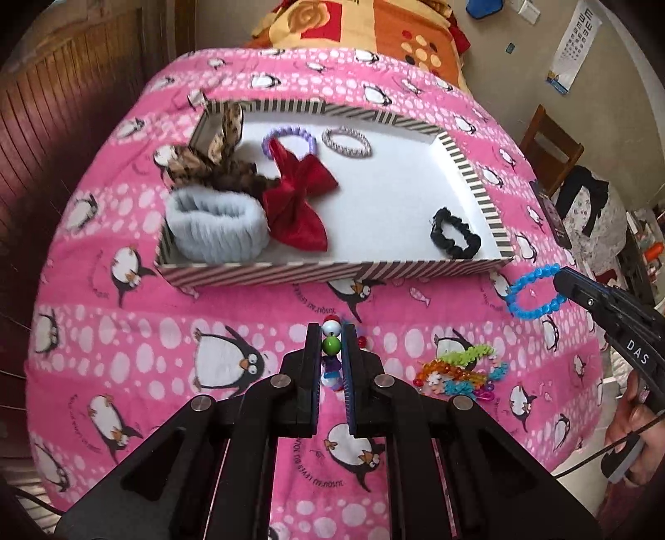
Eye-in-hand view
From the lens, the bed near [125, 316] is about 151 millimeters away.
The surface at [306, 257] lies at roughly 210 millimeters from the camera.
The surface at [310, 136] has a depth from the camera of 274 millimeters.
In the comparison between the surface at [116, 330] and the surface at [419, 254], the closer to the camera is the surface at [116, 330].
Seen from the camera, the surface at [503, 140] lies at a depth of 425 millimeters.
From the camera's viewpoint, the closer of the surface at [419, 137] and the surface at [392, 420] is the surface at [392, 420].
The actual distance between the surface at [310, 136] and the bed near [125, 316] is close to 268 millimeters.
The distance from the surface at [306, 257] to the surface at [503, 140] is 550 millimeters.
